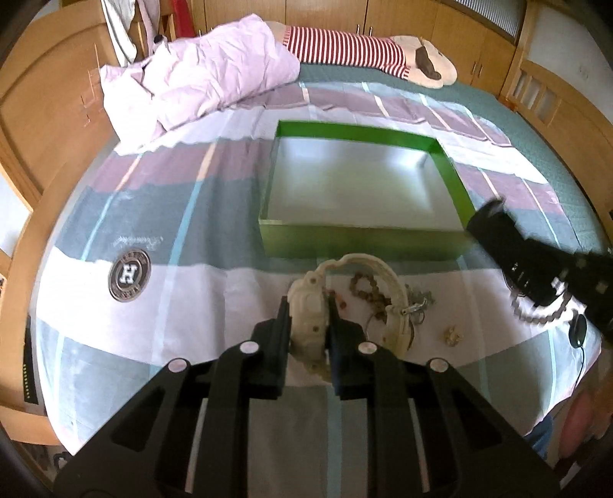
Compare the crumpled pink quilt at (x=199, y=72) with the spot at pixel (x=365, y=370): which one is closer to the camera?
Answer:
the spot at pixel (x=365, y=370)
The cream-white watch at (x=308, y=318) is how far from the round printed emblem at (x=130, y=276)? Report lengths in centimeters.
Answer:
29.7 centimetres
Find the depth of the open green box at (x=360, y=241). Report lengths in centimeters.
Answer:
25.7 centimetres
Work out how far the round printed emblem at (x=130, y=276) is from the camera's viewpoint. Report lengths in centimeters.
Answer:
26.0 centimetres
